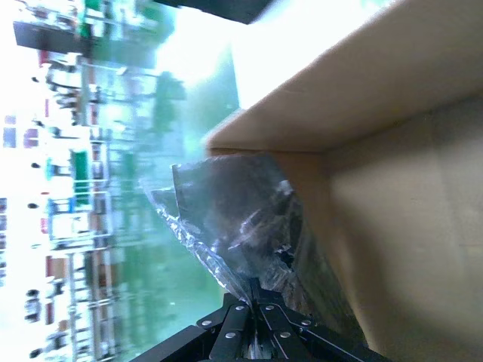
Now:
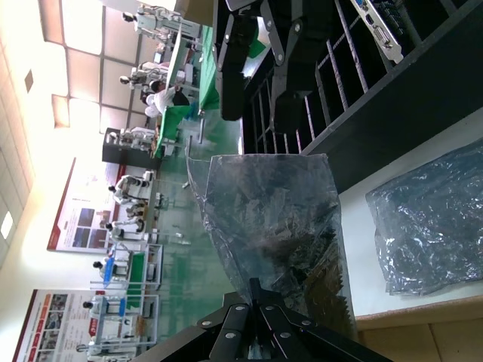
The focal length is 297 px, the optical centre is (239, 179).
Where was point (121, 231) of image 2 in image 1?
[56, 129]
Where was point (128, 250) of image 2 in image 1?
[68, 148]
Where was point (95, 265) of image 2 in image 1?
[33, 165]
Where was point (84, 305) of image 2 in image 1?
[29, 206]
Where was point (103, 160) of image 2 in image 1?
[18, 44]
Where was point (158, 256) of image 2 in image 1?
[103, 153]
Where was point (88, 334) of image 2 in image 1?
[40, 232]
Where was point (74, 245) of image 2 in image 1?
[4, 146]
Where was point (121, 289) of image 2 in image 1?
[68, 189]
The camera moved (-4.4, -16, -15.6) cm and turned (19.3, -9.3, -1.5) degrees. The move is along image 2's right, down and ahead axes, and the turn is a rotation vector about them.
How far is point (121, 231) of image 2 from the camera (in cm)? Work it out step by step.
Same point in image 1: (56, 129)
Lens distortion: small
Corrected for the turn = (56, 129) rotated by (-19.3, 9.3, 1.5) degrees = (117, 226)
Disparity in y = 226 - 231 = -5 px, too small to triangulate
Depth by eye ~ 642.2 cm
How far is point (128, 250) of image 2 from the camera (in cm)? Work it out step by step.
Same point in image 1: (68, 148)
Lens distortion: small
Corrected for the turn = (68, 148) rotated by (-19.3, 9.3, 1.5) degrees = (124, 244)
Disparity in y = 244 - 250 = -6 px, too small to triangulate
Depth by eye ~ 638.3 cm
